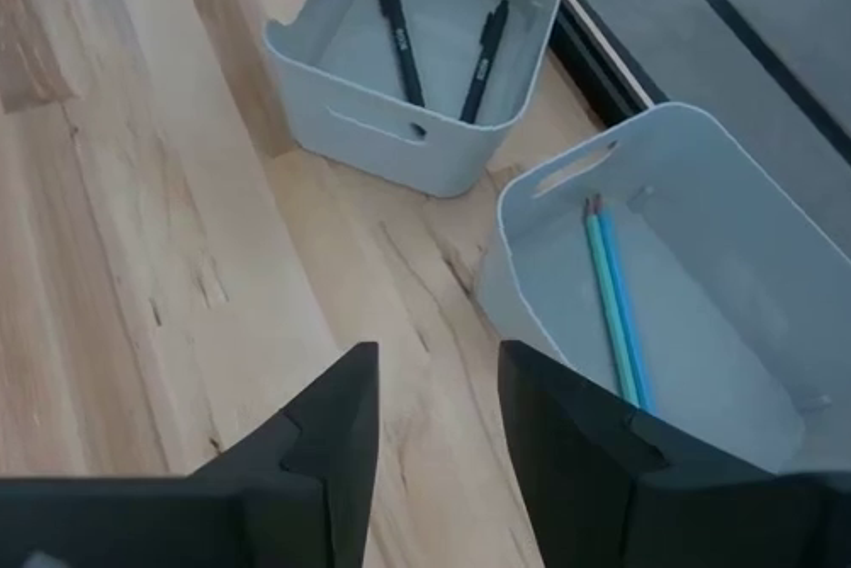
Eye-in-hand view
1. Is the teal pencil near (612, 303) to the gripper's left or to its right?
right
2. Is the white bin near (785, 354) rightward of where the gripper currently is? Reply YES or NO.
YES
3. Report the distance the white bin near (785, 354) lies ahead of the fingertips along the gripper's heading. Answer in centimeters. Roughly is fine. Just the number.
17
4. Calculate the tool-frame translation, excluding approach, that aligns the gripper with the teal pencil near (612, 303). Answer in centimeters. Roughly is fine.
right: 12, down: 8
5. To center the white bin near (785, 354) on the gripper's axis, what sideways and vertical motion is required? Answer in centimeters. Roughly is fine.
right: 21, down: 10
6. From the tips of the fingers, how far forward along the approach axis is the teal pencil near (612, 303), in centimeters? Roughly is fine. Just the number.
19
